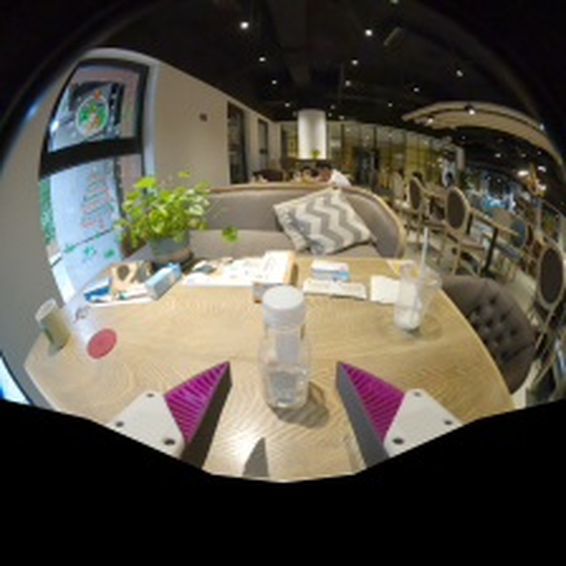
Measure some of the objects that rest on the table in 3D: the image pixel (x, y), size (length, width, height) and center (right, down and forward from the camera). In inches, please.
- clear plastic bottle: [284, 352]; [2.1, 1.8, 6.4]; [0.1, 3.4, 9.1] in

